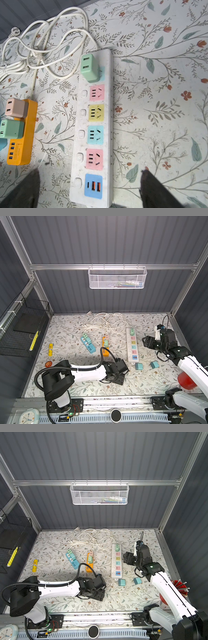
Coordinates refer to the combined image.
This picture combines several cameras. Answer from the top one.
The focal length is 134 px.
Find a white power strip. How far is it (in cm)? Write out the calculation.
Location: (92, 129)
Edges: (74, 129), (112, 129)
Size in the image = 112 - 74 = 38 px
Actual size ≈ 7.9 cm
Distance from the camera = focal length · actual size / size in the image = 134 · 7.9 / 38 = 27.9 cm
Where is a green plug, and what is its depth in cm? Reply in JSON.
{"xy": [89, 67], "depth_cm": 26.1}
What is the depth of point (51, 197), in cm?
29.6
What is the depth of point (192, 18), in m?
0.285
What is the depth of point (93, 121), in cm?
27.5
